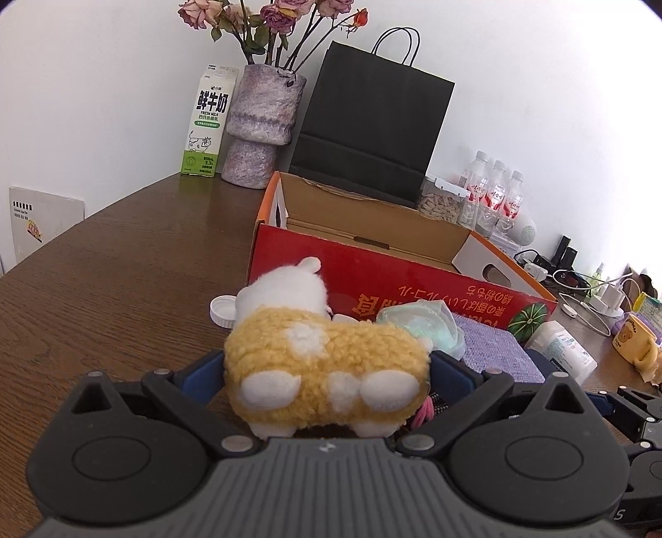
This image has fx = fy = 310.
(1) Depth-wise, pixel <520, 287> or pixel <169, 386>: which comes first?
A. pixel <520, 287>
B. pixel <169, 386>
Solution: B. pixel <169, 386>
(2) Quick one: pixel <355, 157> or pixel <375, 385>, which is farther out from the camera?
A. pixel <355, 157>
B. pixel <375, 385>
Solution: A. pixel <355, 157>
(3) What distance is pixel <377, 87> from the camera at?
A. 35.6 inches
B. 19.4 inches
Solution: B. 19.4 inches
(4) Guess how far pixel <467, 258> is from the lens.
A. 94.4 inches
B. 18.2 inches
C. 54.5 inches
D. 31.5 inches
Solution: B. 18.2 inches
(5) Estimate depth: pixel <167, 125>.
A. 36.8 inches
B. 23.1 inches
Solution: B. 23.1 inches
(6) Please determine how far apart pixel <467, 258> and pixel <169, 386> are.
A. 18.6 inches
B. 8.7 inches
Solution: A. 18.6 inches
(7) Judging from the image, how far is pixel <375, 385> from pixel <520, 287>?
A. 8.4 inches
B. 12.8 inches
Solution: B. 12.8 inches
